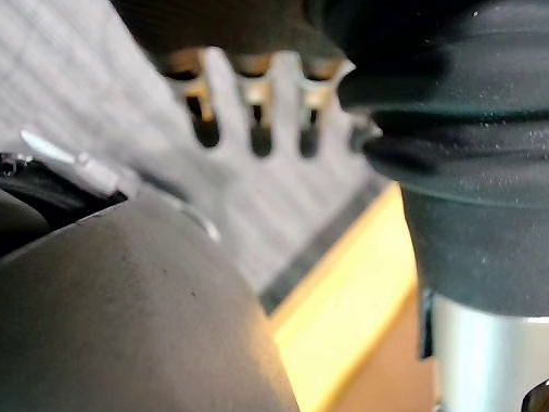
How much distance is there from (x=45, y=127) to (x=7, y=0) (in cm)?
18.4

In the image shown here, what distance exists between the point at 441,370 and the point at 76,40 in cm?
64.2

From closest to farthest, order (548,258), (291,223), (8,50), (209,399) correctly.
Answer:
(548,258) < (209,399) < (8,50) < (291,223)

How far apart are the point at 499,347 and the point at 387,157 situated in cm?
4.8

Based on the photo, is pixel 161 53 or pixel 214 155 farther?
pixel 214 155

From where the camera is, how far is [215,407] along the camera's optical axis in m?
0.077

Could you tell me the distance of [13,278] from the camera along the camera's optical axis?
0.071m

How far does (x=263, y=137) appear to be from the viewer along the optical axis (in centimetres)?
21.2

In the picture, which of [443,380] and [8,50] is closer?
[443,380]

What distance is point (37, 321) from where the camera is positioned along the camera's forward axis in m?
0.067

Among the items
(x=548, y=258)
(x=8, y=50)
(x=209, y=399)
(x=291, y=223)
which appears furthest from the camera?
(x=291, y=223)

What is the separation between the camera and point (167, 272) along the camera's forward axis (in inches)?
3.47

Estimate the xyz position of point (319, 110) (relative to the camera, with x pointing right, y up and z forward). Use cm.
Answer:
(1.9, 3.9, 13.6)

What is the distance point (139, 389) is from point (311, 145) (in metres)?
0.154

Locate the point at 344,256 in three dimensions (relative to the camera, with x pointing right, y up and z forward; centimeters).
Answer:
(11.4, -8.3, 52.7)

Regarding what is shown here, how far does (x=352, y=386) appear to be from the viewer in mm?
512

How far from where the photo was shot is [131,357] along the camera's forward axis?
2.73 inches

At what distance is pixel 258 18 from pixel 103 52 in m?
0.584

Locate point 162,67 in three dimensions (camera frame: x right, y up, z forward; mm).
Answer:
(-35, 42, 102)

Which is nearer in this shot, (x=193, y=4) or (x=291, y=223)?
(x=193, y=4)

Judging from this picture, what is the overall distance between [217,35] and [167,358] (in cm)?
7.6

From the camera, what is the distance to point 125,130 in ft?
1.850

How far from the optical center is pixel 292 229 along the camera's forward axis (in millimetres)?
723
